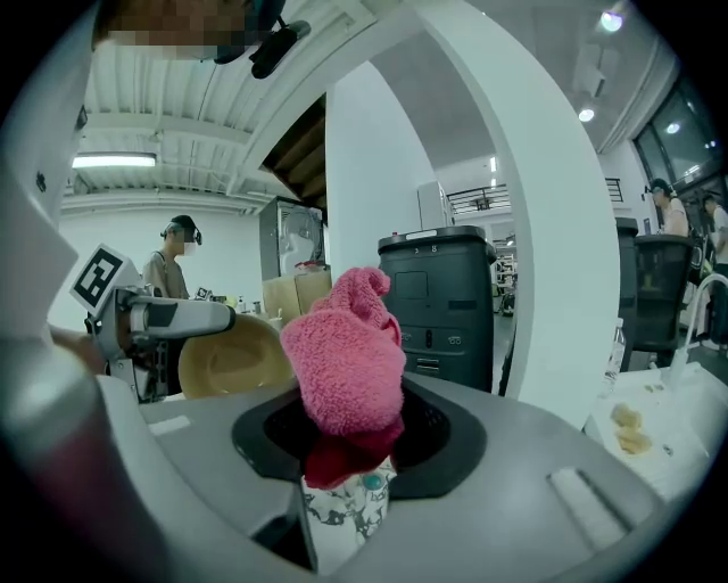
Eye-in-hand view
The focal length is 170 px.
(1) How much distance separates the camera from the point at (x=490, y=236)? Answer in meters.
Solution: 4.214 meters
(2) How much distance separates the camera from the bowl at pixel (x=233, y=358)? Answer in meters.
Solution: 0.161 meters
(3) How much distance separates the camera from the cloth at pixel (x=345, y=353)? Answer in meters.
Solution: 0.076 meters
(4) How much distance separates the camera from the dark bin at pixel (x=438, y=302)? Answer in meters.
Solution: 0.708 meters
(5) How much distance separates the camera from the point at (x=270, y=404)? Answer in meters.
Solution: 0.062 meters
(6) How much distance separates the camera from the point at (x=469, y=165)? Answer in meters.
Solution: 3.743 meters
